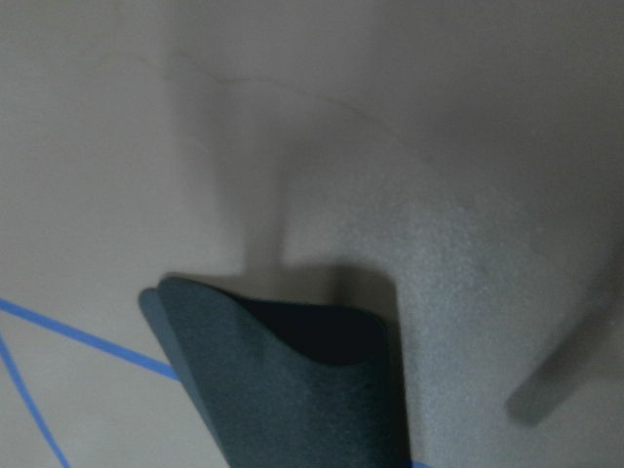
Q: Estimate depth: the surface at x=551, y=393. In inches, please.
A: 5.3 in
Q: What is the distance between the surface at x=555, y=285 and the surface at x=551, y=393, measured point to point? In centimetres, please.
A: 4.2 cm
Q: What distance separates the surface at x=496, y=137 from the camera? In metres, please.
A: 0.097 m
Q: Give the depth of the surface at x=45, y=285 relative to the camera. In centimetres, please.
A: 20.3 cm
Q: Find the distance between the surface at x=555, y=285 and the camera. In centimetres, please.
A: 11.3 cm
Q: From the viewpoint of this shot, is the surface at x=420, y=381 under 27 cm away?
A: yep
